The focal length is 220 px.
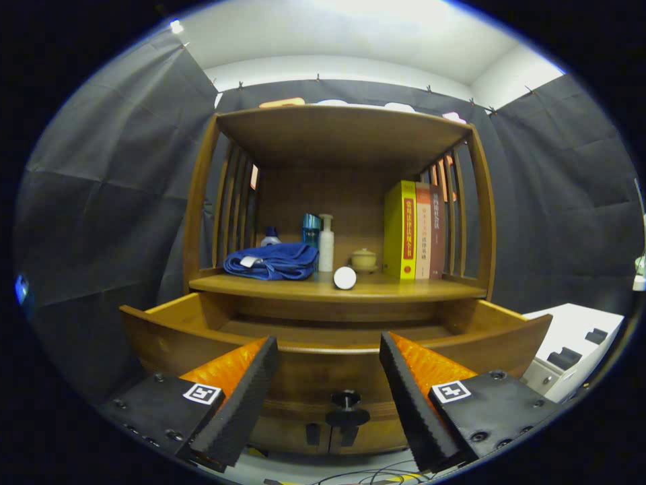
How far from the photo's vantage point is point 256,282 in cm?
42.5

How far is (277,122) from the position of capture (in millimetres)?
454

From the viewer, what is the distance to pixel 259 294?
35.7 cm

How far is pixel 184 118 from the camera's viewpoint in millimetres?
843

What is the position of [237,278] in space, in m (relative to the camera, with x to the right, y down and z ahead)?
(-0.189, 0.089, 0.456)

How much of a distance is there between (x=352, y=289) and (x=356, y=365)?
219 millimetres

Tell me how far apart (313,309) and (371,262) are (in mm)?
238

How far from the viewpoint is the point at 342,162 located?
696mm

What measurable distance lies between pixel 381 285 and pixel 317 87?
1.605 metres

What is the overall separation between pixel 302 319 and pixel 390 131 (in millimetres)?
603

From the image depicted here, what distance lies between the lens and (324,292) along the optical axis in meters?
0.370

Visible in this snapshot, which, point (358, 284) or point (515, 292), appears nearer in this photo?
point (358, 284)

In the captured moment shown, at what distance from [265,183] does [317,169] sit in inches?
7.92

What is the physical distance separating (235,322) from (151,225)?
673 mm

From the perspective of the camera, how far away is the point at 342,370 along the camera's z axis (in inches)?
7.15

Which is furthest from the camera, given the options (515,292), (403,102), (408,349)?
(403,102)

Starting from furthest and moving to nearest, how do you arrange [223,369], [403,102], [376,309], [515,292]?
[403,102], [515,292], [376,309], [223,369]

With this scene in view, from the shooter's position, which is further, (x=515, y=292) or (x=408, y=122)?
(x=515, y=292)

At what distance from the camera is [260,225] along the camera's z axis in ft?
2.505

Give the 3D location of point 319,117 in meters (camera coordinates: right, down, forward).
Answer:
(-0.012, -0.333, 0.436)

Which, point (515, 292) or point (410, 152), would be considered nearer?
point (410, 152)

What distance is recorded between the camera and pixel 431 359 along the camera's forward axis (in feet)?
0.323

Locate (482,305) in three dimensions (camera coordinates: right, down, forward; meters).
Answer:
(0.299, 0.133, 0.318)
